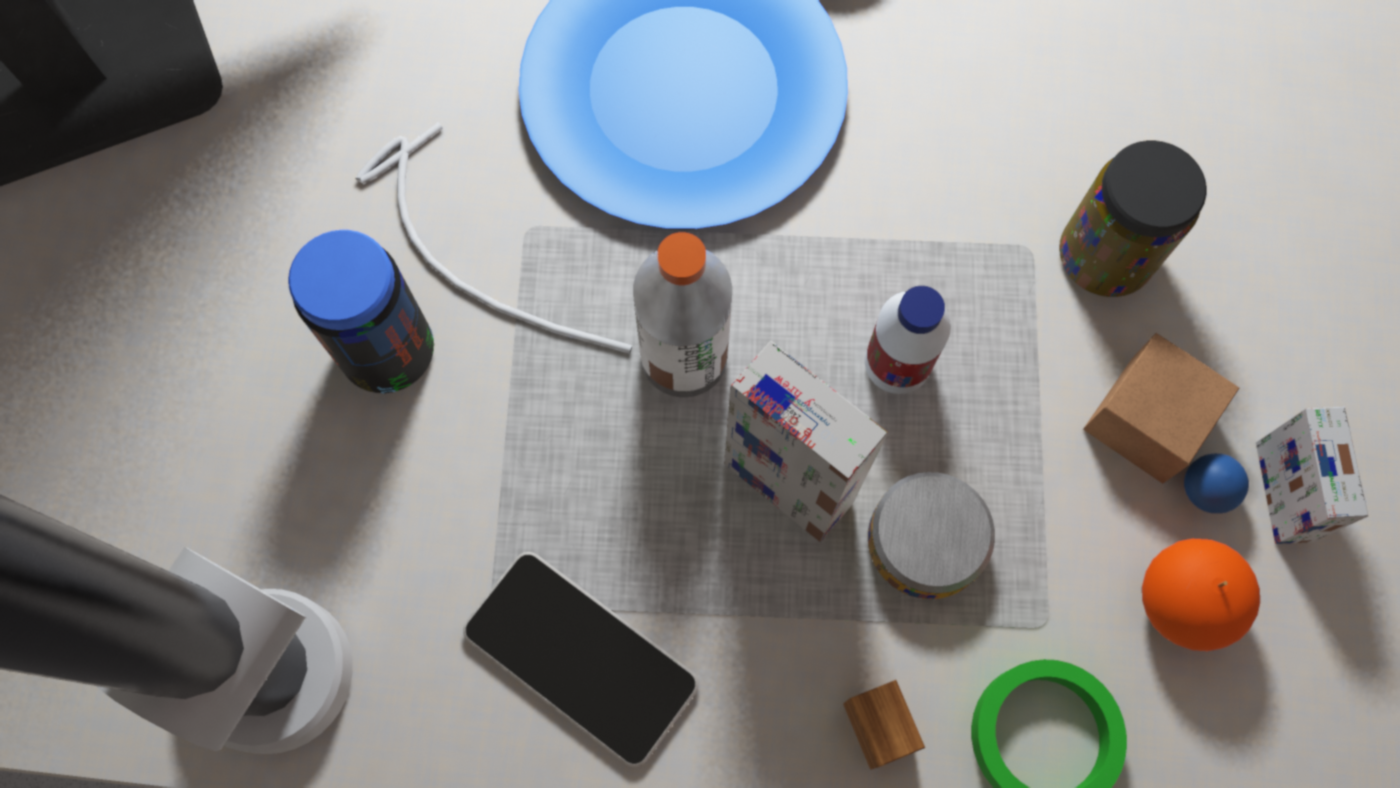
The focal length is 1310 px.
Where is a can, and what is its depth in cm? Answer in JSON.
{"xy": [931, 535], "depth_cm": 89.9}
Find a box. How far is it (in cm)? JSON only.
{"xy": [1161, 409], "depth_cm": 90.9}
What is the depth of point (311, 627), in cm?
87.9
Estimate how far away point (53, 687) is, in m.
0.90
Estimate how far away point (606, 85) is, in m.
1.04
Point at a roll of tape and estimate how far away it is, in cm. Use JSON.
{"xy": [1077, 684], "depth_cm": 88.0}
